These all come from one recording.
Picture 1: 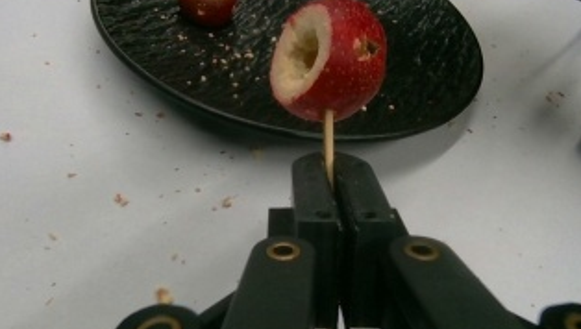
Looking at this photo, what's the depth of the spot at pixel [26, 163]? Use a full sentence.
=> Measured from the camera, the spot at pixel [26, 163] is 148 millimeters away.
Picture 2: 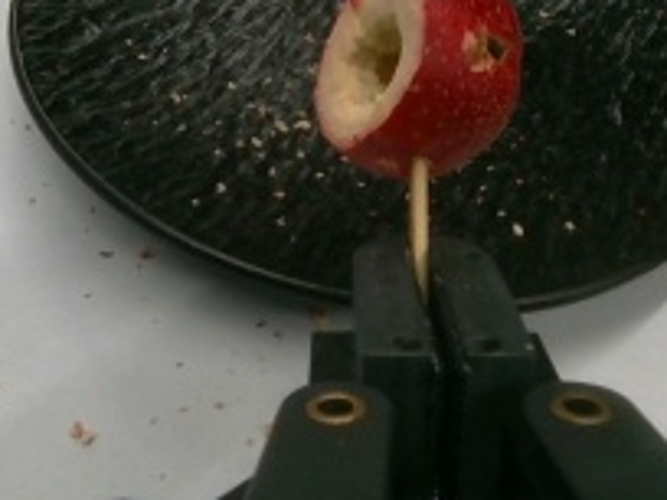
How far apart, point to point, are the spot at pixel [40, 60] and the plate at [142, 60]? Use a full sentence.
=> The plate at [142, 60] lies at a distance from the spot at pixel [40, 60] of about 27 millimeters.
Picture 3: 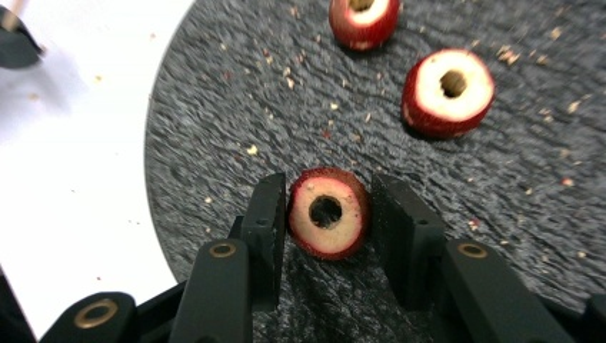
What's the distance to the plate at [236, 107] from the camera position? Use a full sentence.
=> The plate at [236, 107] appears at a camera distance of 144 millimeters.
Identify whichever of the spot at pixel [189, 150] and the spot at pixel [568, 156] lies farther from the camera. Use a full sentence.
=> In terms of distance to the camera, between the spot at pixel [189, 150] and the spot at pixel [568, 156] the larger belongs to the spot at pixel [189, 150].
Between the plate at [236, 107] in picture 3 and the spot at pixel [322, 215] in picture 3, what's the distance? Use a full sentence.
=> The plate at [236, 107] in picture 3 and the spot at pixel [322, 215] in picture 3 are 70 millimeters apart.
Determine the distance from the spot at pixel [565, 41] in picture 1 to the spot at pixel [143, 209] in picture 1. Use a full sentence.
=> Measured point to point, the spot at pixel [565, 41] in picture 1 and the spot at pixel [143, 209] in picture 1 are 326 millimeters apart.
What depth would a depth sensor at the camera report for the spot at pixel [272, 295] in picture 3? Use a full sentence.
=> From the lens, the spot at pixel [272, 295] in picture 3 is about 72 millimeters away.
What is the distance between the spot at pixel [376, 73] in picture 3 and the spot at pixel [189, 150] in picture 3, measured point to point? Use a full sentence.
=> The straight-line distance between the spot at pixel [376, 73] in picture 3 and the spot at pixel [189, 150] in picture 3 is 90 millimeters.
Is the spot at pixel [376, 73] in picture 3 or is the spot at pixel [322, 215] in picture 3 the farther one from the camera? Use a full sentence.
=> Checking the spot at pixel [376, 73] in picture 3 against the spot at pixel [322, 215] in picture 3, the farther from the camera turns out to be the spot at pixel [376, 73] in picture 3.
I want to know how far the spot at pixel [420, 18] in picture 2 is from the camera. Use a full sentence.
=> The spot at pixel [420, 18] in picture 2 lies at roughly 87 millimeters from the camera.
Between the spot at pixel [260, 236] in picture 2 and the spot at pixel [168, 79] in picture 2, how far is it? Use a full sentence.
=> Measured point to point, the spot at pixel [168, 79] in picture 2 and the spot at pixel [260, 236] in picture 2 are 63 millimeters apart.
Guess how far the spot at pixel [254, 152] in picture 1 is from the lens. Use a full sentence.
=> The camera is separated from the spot at pixel [254, 152] in picture 1 by 173 millimeters.
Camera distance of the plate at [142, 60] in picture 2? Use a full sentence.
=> Seen from the camera, the plate at [142, 60] in picture 2 lies at a depth of 194 millimeters.
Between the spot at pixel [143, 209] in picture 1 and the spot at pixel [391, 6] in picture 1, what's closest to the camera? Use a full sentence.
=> Between the spot at pixel [143, 209] in picture 1 and the spot at pixel [391, 6] in picture 1, the one that comes first in depth is the spot at pixel [143, 209] in picture 1.
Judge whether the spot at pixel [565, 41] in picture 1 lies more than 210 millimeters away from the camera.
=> yes
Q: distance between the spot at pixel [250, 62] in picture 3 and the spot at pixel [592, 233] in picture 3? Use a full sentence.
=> The distance from the spot at pixel [250, 62] in picture 3 to the spot at pixel [592, 233] in picture 3 is 146 millimeters.
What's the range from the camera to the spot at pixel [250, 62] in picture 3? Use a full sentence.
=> Along the camera's viewing axis, the spot at pixel [250, 62] in picture 3 is 145 millimeters out.
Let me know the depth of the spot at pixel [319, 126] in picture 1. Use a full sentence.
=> Along the camera's viewing axis, the spot at pixel [319, 126] in picture 1 is 161 millimeters out.
